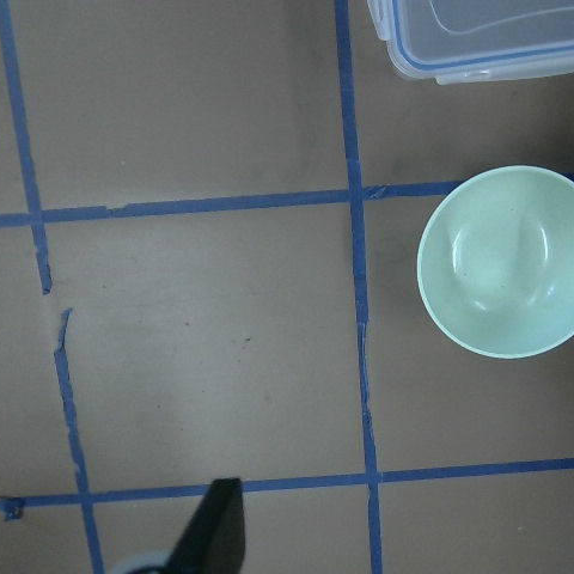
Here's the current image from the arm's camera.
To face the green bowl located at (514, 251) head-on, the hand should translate 104mm right and 54mm up.
